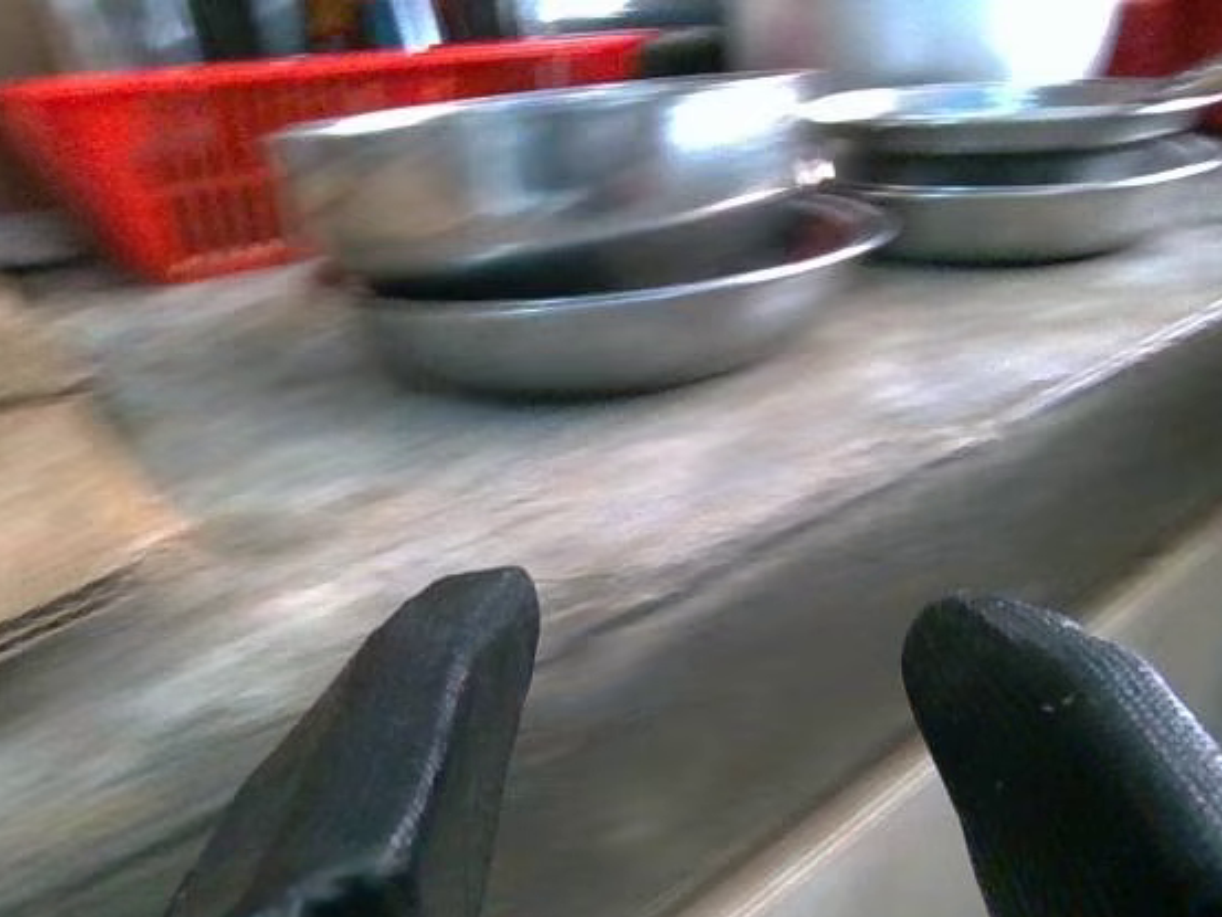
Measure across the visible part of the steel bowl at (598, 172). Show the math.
Real size ≈ 13.4 cm
Edges: (288, 207), (802, 150)
Size in the image = √((802 - 288)² + (207 - 150)²) = 517 px
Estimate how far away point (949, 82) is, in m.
0.466
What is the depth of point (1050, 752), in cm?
7.2
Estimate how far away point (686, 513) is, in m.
0.174
